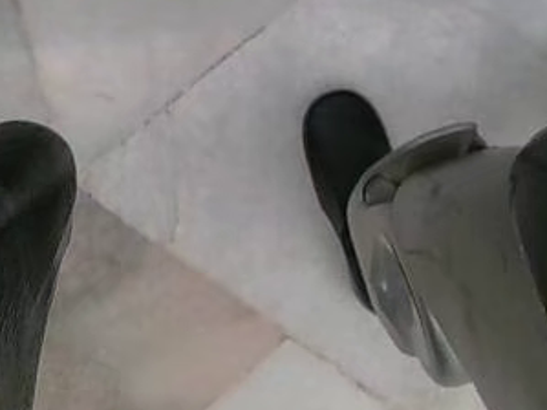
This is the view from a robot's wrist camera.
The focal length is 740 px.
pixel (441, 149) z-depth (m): 0.31
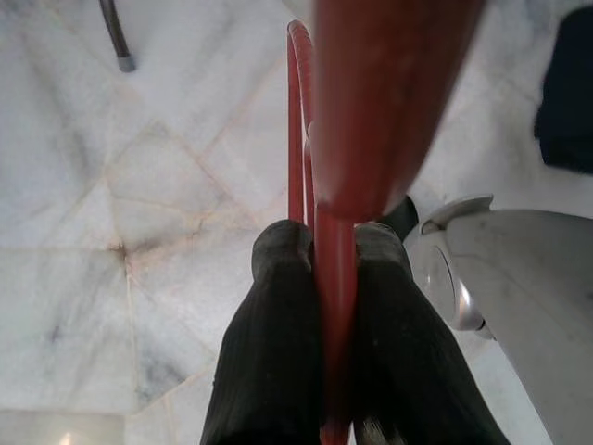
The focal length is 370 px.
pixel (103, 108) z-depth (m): 0.62
